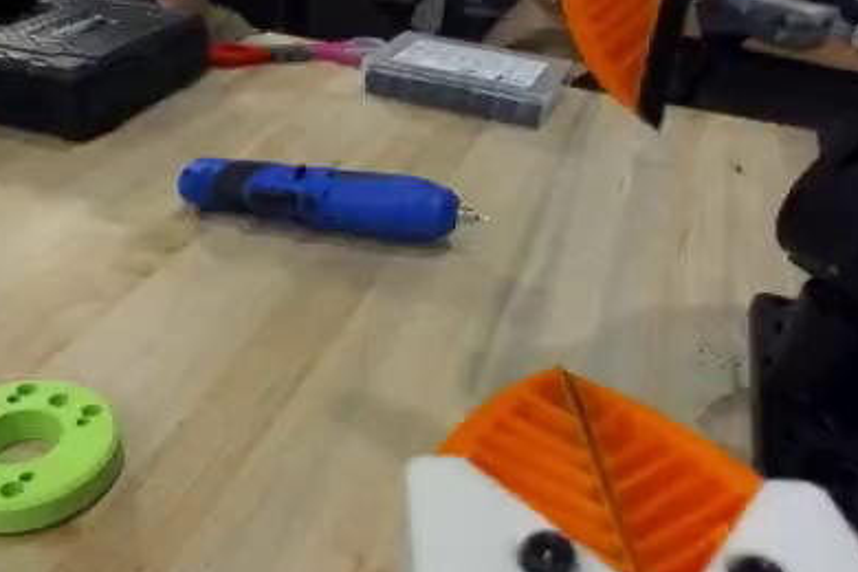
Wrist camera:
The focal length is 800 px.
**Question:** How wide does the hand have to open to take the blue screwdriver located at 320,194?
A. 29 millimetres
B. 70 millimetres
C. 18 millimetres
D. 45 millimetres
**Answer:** D. 45 millimetres

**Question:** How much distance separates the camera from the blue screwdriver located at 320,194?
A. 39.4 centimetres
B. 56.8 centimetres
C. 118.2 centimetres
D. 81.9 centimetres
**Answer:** B. 56.8 centimetres

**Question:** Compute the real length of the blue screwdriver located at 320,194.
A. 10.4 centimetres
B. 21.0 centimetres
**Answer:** B. 21.0 centimetres

